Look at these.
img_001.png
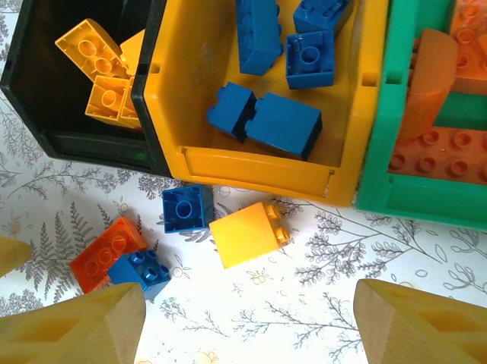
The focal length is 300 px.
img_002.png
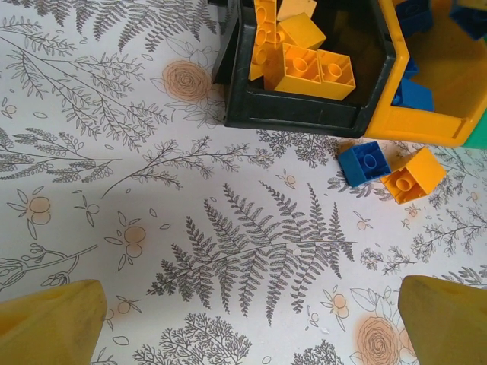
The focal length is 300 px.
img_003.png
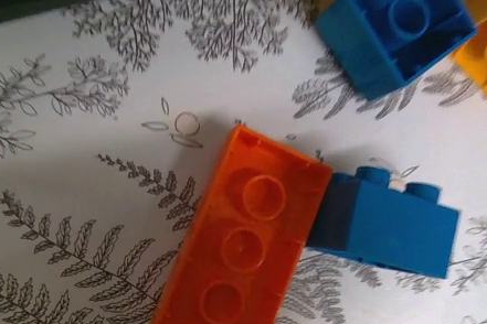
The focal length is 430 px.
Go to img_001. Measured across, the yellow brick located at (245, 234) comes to 0.03 meters.
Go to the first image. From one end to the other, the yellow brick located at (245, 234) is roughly 0.04 meters.
